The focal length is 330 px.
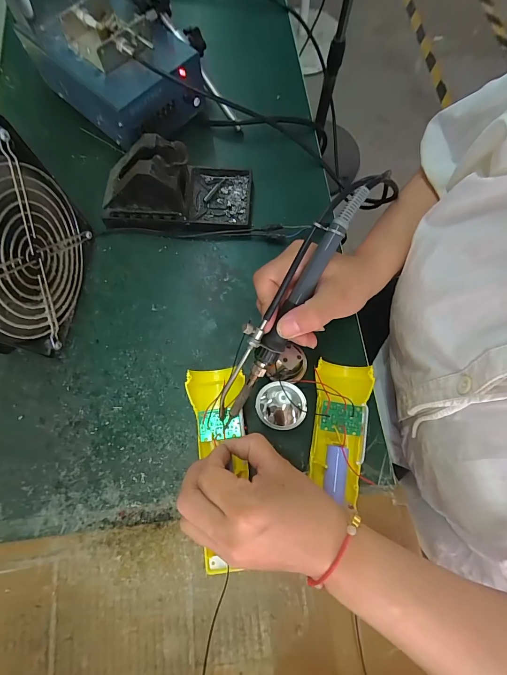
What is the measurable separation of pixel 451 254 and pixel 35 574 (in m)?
0.401

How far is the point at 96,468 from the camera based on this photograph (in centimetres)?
28.9

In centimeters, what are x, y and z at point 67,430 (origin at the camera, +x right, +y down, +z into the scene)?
(-16.9, 8.5, 29.6)

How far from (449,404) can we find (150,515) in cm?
25.4

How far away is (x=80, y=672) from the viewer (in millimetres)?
242

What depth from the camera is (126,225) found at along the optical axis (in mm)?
342

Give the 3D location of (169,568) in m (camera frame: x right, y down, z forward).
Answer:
(-0.068, 0.188, 0.264)

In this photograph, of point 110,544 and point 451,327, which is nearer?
point 451,327

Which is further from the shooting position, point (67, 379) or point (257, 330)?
point (67, 379)

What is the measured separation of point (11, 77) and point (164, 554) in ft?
1.677

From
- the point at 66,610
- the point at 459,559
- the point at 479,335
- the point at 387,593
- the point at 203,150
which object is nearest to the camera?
the point at 387,593

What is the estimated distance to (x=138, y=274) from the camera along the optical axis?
0.336 metres

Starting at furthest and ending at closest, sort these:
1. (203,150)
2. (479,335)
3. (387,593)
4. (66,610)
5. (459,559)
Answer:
(203,150) → (459,559) → (66,610) → (479,335) → (387,593)

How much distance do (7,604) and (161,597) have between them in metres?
0.117

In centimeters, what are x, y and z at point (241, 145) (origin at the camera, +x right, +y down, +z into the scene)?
(-1.4, -23.3, 39.3)

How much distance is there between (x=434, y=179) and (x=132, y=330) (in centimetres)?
32.1

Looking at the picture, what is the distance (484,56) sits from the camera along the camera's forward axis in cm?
107.4

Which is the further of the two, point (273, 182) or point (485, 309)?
point (273, 182)

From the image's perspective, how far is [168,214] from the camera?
1.111 feet

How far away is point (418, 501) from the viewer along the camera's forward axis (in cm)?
35.6

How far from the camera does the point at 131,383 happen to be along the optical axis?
311 mm

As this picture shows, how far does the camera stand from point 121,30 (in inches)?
11.15

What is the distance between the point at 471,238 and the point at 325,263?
0.321 ft
